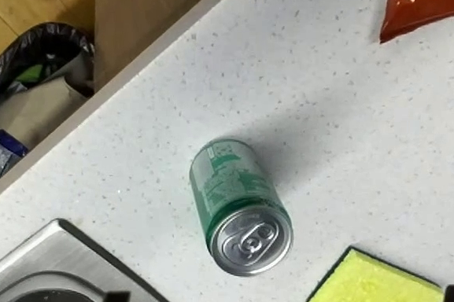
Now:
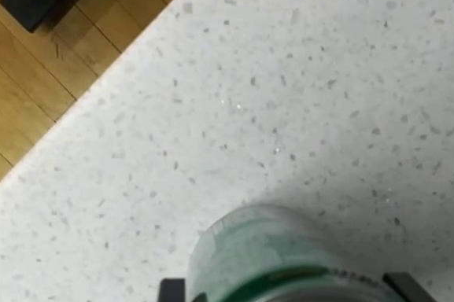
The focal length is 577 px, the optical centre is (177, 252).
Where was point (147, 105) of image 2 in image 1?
[168, 83]
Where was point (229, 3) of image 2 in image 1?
[214, 35]
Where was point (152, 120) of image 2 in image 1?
[169, 91]
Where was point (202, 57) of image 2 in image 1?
[198, 61]
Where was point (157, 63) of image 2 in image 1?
[175, 63]
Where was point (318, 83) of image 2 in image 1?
[254, 77]
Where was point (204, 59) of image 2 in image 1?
[199, 62]
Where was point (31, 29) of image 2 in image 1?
out of view
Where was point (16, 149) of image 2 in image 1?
out of view
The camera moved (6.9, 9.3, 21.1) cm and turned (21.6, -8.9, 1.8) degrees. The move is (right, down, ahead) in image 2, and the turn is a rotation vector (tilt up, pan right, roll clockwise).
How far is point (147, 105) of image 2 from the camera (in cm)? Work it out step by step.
Same point in image 1: (168, 83)
Lens distortion: small
With the camera's turn undone = (168, 83) rotated by (-21.6, 8.9, -1.8) degrees = (256, 304)
Shift in y = 304 − 105 = 199 px
Pixels from centre = 304 − 252 = 52 px
Depth = (focal length × move down − pixels from centre × move ahead) / shift = (577 × 9.3 − 52 × 21.1) / 199 = (5366.1 − 1097.2) / 199 = 4268.9 / 199 = 21.5 cm
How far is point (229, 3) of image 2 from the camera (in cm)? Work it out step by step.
Same point in image 1: (214, 35)
Lens distortion: small
With the camera's turn undone = (214, 35) rotated by (-21.6, 8.9, -1.8) degrees = (298, 258)
Shift in y = 258 − 3 = 255 px
Pixels from centre = 258 − 252 = 6 px
Depth = (focal length × move down − pixels from centre × move ahead) / shift = (577 × 9.3 − 6 × 21.1) / 255 = (5366.1 − 126.6) / 255 = 5239.5 / 255 = 20.5 cm
